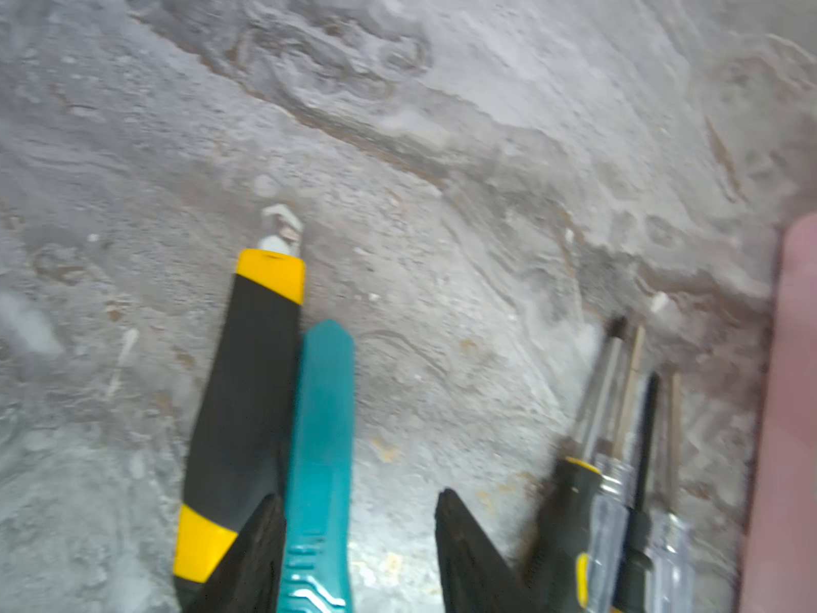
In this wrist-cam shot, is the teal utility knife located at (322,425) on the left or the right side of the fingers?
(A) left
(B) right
(A)
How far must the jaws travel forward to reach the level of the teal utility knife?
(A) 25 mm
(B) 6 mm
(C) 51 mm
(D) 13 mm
(C)
